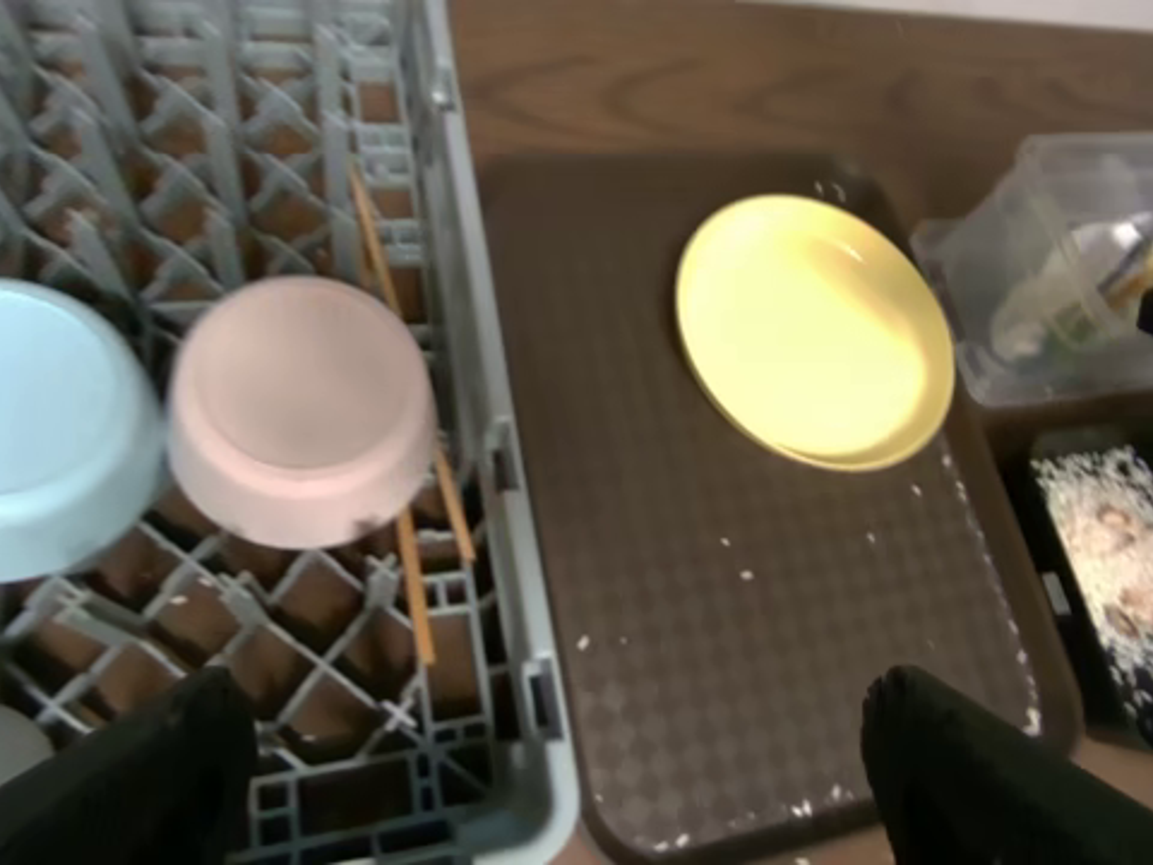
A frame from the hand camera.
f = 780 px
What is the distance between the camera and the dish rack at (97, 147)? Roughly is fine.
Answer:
35cm.
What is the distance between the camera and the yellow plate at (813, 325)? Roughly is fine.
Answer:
49cm.
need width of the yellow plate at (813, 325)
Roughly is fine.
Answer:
19cm.
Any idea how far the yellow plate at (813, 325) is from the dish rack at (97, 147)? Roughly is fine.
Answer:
40cm.
